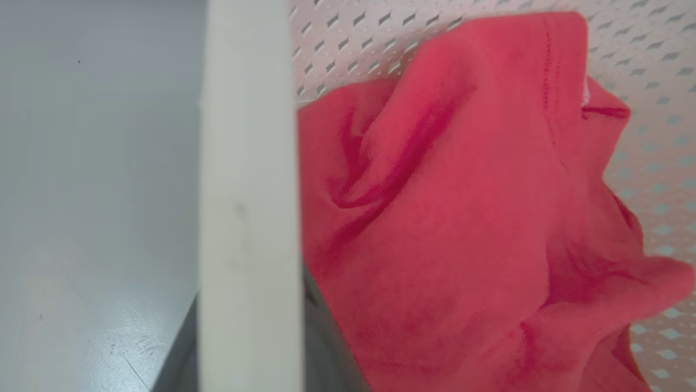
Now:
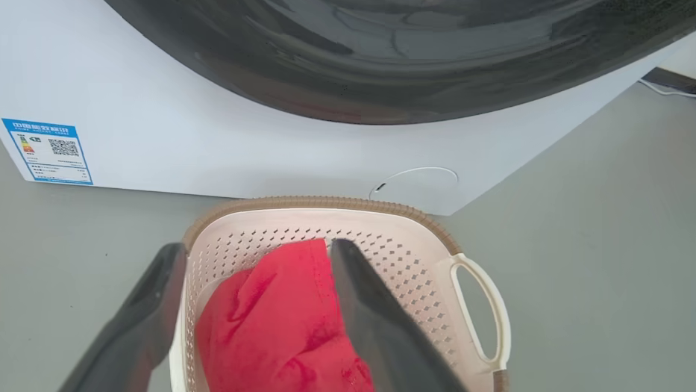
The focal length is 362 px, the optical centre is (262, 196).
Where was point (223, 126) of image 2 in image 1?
out of view
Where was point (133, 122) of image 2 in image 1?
out of view
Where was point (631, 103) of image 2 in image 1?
out of view
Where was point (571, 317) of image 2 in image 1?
hidden
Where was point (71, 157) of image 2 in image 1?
out of view
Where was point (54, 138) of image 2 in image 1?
out of view
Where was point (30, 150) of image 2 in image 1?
out of view
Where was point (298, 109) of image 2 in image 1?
out of view
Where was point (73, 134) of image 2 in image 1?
out of view
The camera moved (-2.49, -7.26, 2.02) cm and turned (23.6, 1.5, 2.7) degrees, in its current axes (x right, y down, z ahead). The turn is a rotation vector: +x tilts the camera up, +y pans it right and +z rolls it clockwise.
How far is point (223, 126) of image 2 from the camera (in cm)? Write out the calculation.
Same point in image 1: out of view, so can't triangulate
Depth ≈ 35.7 cm
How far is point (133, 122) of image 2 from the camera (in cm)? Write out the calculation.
Same point in image 1: out of view, so can't triangulate
Depth ≈ 34.9 cm
